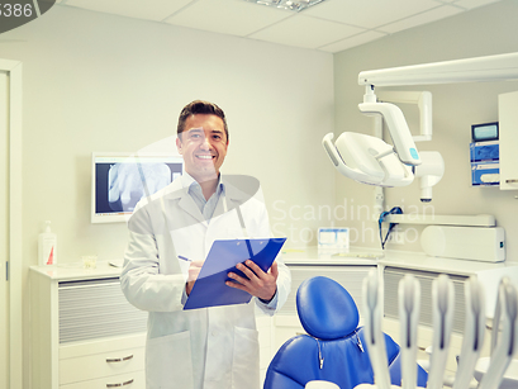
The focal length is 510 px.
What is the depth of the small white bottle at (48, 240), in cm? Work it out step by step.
Opposite edges: (47, 220), (47, 265)
Actual size ~ 24.9 cm
Size in pixels = 265 - 220 = 45 px
Distance = focal length * actual size / size in pixels = 510 * 24.9 / 45 = 282.2 cm
